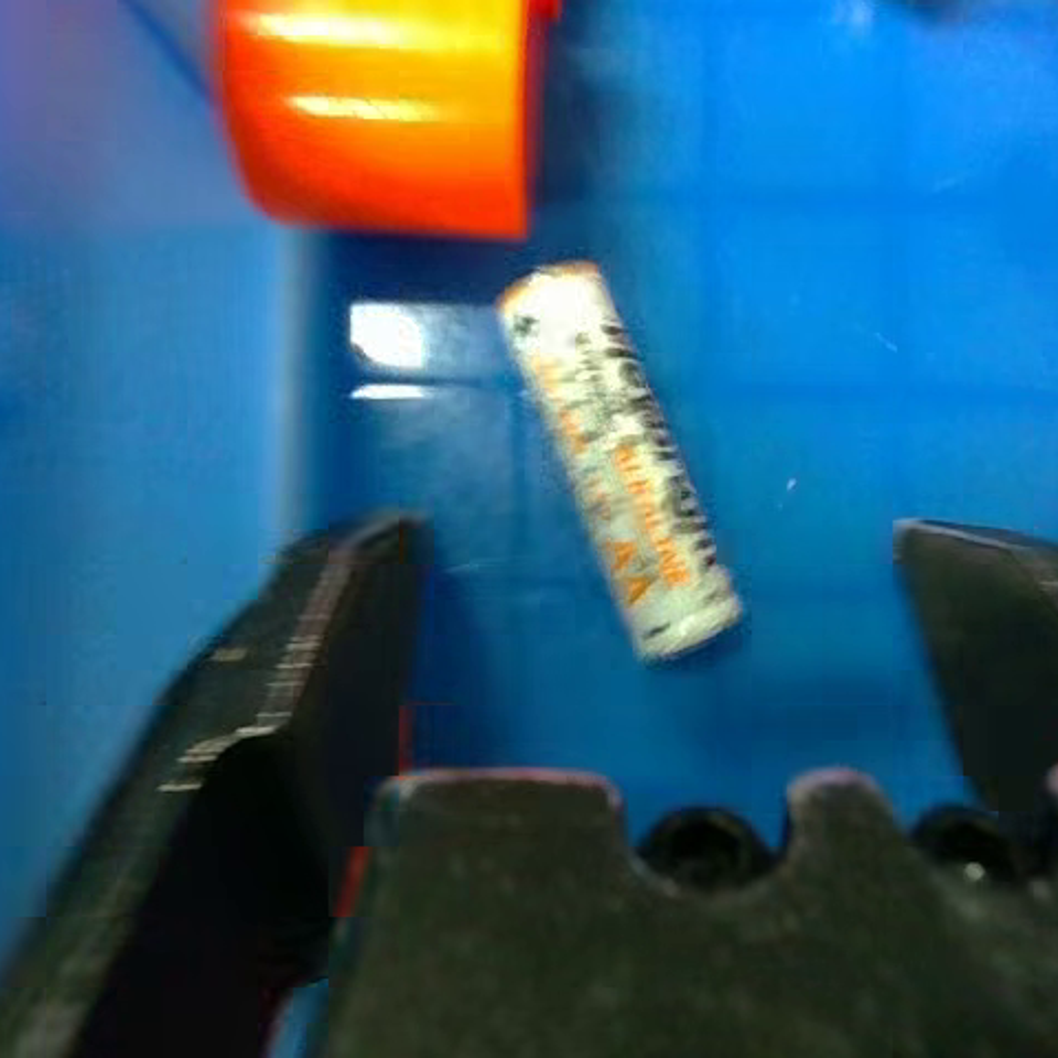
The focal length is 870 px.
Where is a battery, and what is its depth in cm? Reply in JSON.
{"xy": [574, 353], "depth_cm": 10.8}
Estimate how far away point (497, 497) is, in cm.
11.3
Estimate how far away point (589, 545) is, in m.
0.113
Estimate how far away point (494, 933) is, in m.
0.049
